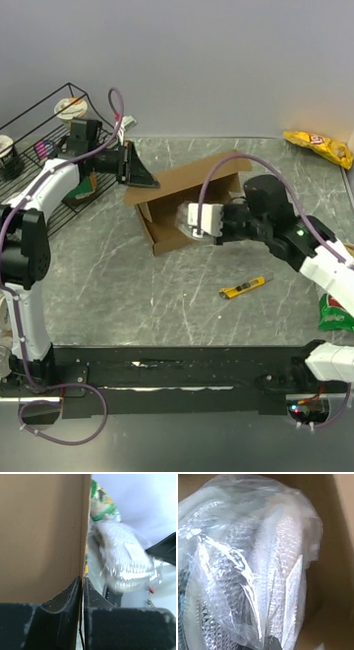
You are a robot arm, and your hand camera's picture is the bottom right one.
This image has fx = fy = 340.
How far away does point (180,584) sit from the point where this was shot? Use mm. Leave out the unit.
141
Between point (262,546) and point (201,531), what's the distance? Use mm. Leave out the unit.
27
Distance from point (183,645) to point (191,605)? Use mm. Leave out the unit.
17
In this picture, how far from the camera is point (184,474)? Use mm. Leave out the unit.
376
